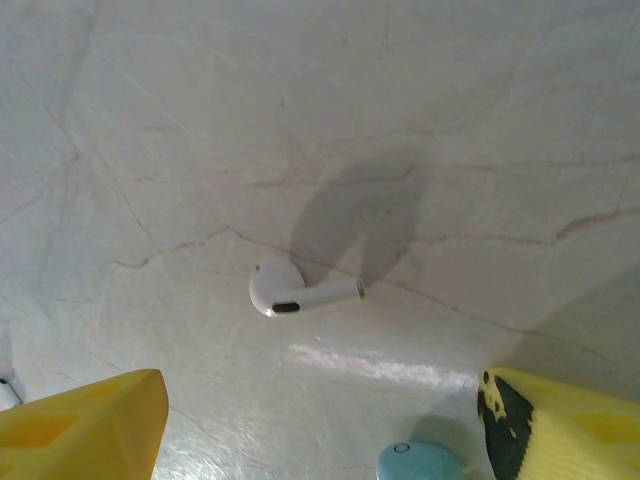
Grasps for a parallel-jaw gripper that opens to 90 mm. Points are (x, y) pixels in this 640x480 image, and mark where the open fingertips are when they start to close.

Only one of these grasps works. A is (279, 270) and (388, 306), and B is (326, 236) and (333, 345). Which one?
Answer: B

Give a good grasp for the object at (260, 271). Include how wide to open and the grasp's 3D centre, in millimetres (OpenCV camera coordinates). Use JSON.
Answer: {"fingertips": [[309, 344], [313, 225]], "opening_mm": 35, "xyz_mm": [-1, 13, 109]}

